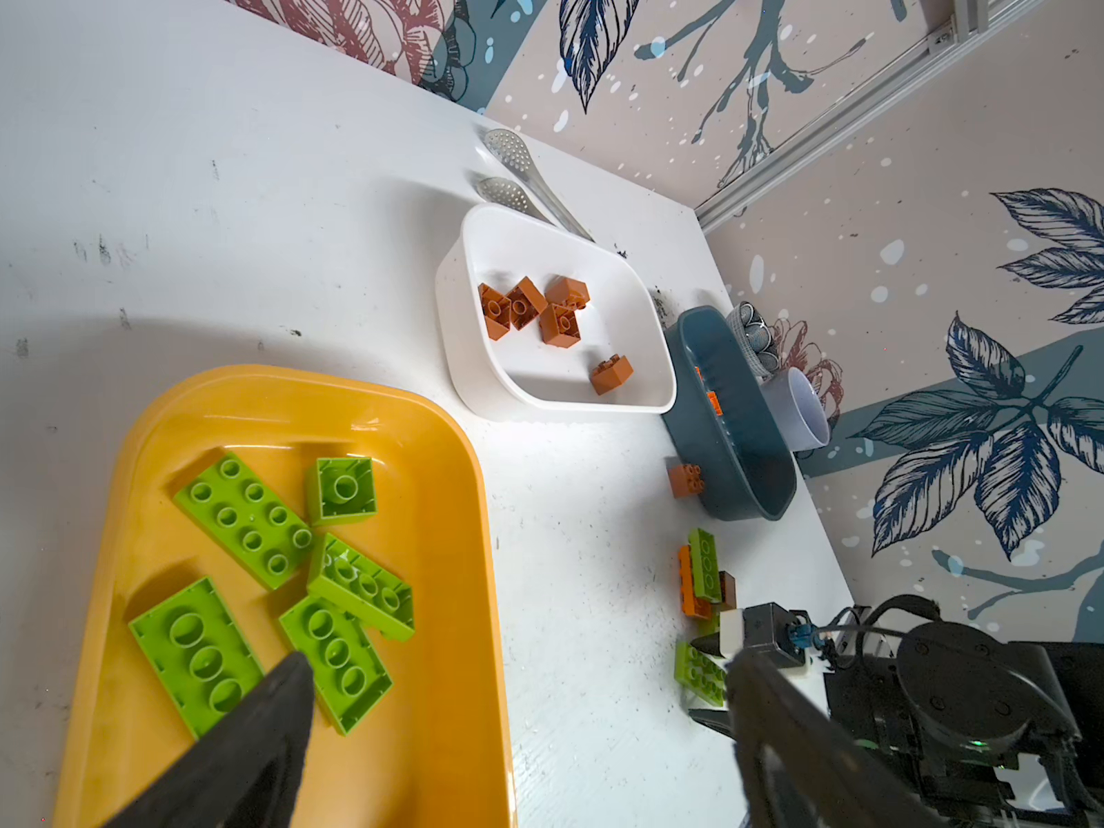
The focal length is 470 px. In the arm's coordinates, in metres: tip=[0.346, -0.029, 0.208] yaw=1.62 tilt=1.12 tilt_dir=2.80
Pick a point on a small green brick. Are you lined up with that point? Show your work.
Small green brick: at (326, 636)
Going straight down, the gripper lands at: (265, 686)
Error right in the image: about 0.019 m
Error up in the image: about 0.020 m
Image right, in the arm's axes = (cos(yaw), sin(yaw)) = (cos(1.62), sin(1.62)) = (-0.049, 0.999)
Image up, in the arm's axes = (-sin(yaw), cos(yaw)) = (-0.999, -0.049)
Move = error right * image right + error up * image up = 0.019 * (-0.049, 0.999) + 0.020 * (-0.999, -0.049) = (-0.021, 0.018) m
Target = tip + move = (0.346, -0.029) + (-0.021, 0.018) = (0.325, -0.011) m
Length of the move = sqrt((-0.021)^2 + 0.018^2) = 0.028 m
Lined up (within 0.02 m)? 0.028 >= 0.02, so no
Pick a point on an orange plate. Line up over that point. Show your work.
Orange plate: at (419, 769)
Going straight down, the gripper lands at: (265, 686)
Error right in the image: about 0.085 m
Error up in the image: about -0.037 m
Image right, in the arm's axes = (cos(yaw), sin(yaw)) = (cos(1.62), sin(1.62)) = (-0.049, 0.999)
Image up, in the arm's axes = (-sin(yaw), cos(yaw)) = (-0.999, -0.049)
Move = error right * image right + error up * image up = 0.085 * (-0.049, 0.999) + (-0.037) * (-0.999, -0.049) = (0.033, 0.087) m
Target = tip + move = (0.346, -0.029) + (0.033, 0.087) = (0.379, 0.058) m
Length of the move = sqrt(0.033^2 + 0.087^2) = 0.093 m
Already lined up (within 0.02 m)? 0.093 >= 0.02, so no
